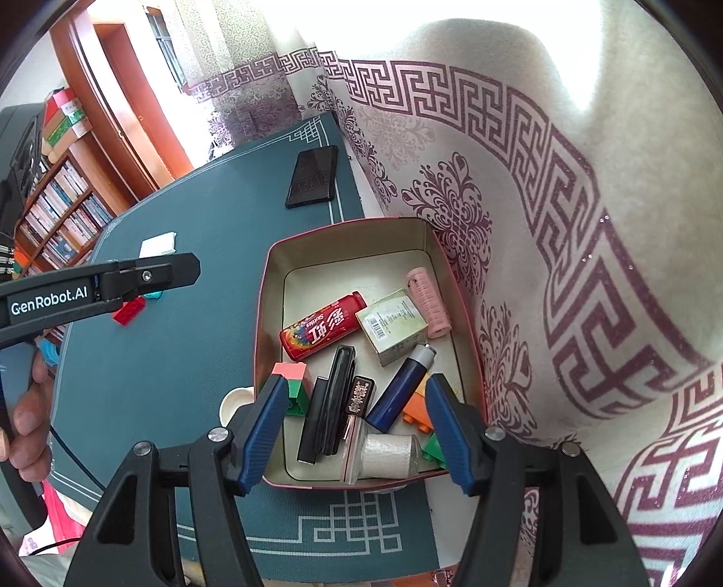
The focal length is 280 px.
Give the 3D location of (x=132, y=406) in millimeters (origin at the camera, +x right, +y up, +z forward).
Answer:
(-325, -141, 285)

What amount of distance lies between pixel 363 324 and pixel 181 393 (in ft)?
0.806

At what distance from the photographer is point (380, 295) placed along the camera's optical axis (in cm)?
30.0

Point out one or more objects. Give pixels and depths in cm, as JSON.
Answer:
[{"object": "pink roller", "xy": [429, 309], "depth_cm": 25.4}, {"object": "tin", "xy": [267, 289], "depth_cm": 27.0}, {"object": "small carton", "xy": [393, 325], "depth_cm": 23.2}, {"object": "white roll", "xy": [389, 454], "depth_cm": 19.0}, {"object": "blue tube", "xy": [400, 393], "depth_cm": 22.1}, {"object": "red candy tube", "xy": [323, 332], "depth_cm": 26.0}]

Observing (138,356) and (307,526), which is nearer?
(307,526)

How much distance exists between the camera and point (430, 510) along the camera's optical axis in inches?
7.39

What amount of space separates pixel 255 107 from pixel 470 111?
53.6 cm

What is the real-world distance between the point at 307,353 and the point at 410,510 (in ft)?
0.576

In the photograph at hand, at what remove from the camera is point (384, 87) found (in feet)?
0.550

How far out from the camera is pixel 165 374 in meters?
0.301

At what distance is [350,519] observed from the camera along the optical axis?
18.7cm

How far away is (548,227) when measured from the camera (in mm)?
84

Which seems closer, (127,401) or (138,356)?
(127,401)

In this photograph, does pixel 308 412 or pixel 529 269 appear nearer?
pixel 529 269

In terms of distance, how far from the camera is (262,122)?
1.645ft

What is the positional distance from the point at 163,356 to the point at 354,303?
28.2cm

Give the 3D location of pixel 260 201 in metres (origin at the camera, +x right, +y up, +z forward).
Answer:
(-0.162, 0.181, 0.425)

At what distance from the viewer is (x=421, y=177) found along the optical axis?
0.747ft
